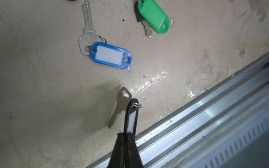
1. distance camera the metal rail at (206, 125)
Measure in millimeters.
174
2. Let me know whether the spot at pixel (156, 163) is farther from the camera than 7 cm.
Yes.
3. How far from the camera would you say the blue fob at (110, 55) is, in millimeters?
111
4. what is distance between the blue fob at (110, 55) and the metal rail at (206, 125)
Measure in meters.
0.178
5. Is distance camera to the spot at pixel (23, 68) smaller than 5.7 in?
Yes.
